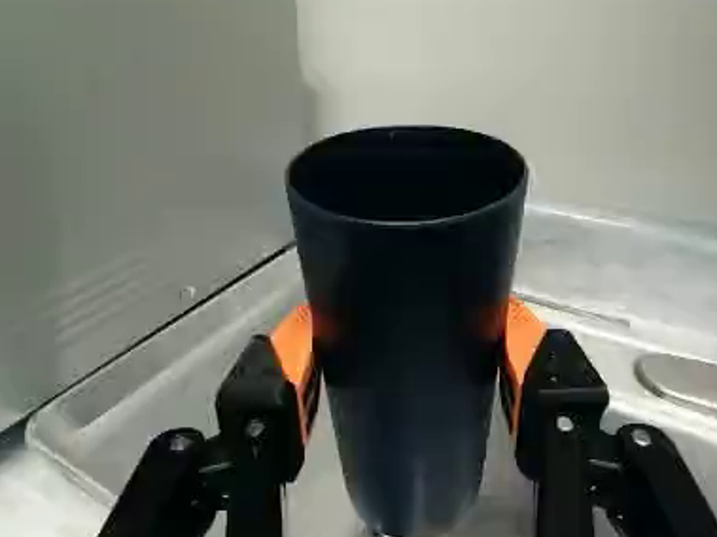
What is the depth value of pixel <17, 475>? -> 30.9cm
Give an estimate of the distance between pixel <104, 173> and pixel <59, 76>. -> 6.2cm
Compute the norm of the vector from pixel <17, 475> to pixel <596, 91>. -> 50.5cm
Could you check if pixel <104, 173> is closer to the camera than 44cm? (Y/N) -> Y
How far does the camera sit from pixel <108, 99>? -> 29.5cm
